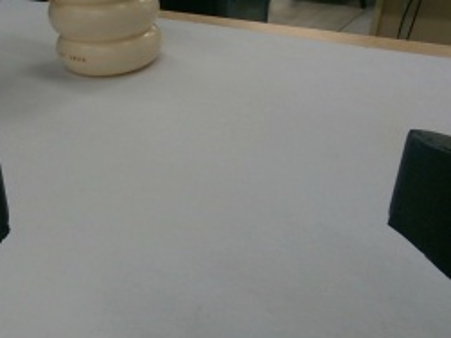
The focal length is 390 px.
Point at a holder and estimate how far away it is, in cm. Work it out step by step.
Location: (105, 13)
Endpoints: (48, 16), (159, 6)
Size in pixels = sqrt((159 - 48)**2 + (16 - 6)**2) = 111 px
Real size ~ 9.8 cm
Distance = focal length * real size / size in pixels = 390 * 9.8 / 111 = 34.4 cm
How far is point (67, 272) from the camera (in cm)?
17.7
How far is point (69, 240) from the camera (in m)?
0.193
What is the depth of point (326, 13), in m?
2.979
